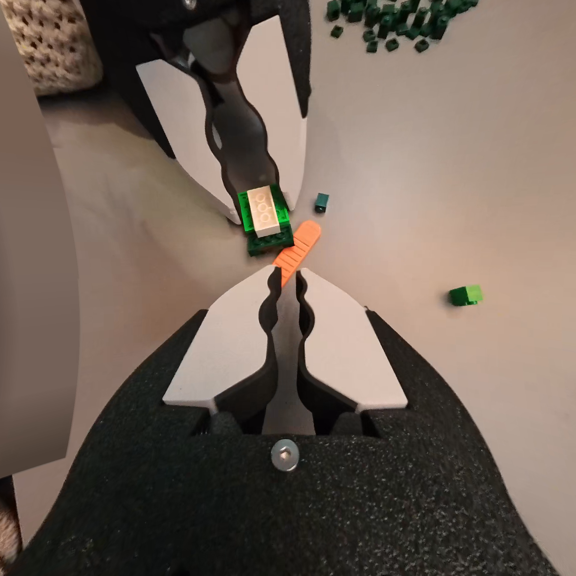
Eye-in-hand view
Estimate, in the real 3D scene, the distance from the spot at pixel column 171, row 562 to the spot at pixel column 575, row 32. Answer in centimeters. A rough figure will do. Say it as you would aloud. Thirty-seven centimetres
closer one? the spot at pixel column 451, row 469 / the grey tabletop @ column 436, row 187 The spot at pixel column 451, row 469
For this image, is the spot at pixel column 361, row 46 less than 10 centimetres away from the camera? No
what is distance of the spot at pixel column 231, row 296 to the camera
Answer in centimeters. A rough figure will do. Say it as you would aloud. Ten centimetres
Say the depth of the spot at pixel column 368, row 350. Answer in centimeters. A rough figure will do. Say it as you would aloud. Eight centimetres
